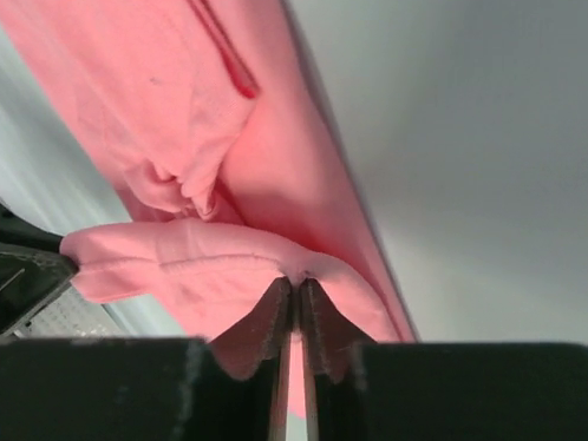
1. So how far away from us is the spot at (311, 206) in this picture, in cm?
~20.2cm.
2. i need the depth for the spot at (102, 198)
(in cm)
~38.1cm.
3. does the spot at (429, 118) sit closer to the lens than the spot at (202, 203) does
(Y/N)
Y.
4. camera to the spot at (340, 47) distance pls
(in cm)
~14.5cm.
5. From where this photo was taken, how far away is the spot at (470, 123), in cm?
~13.3cm.
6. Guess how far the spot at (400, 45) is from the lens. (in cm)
~13.2cm.
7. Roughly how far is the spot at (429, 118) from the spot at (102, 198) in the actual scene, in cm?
~31.4cm.
